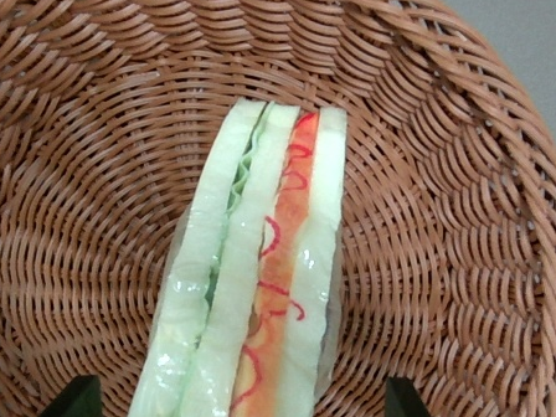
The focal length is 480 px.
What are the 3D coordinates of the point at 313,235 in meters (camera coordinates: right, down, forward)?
(0.011, 0.008, 0.150)

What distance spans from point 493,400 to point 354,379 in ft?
0.20

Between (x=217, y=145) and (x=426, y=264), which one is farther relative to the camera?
(x=426, y=264)

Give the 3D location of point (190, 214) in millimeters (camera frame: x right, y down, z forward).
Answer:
(-28, 2, 156)

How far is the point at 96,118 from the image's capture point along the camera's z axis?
0.732ft

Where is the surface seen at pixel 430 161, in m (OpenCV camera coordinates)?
(0.066, -0.020, 0.209)

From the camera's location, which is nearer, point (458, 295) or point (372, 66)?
point (372, 66)

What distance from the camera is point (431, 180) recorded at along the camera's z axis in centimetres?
21.4

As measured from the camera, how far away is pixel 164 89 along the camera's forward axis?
8.59 inches

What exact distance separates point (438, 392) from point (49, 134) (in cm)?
21.8

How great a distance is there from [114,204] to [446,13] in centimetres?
16.0

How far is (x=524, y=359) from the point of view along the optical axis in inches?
7.30

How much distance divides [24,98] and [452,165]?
184 mm

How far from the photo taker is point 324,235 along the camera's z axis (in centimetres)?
15.1

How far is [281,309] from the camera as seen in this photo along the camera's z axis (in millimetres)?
137

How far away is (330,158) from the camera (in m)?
0.17

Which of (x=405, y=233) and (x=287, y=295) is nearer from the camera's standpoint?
(x=287, y=295)

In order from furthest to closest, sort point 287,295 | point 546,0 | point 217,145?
point 546,0 > point 217,145 > point 287,295

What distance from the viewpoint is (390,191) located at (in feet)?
0.72

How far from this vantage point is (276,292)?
0.457ft

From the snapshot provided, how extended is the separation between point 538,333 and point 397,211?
75mm

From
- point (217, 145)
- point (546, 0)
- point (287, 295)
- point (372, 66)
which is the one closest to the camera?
point (287, 295)

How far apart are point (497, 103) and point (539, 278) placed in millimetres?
68
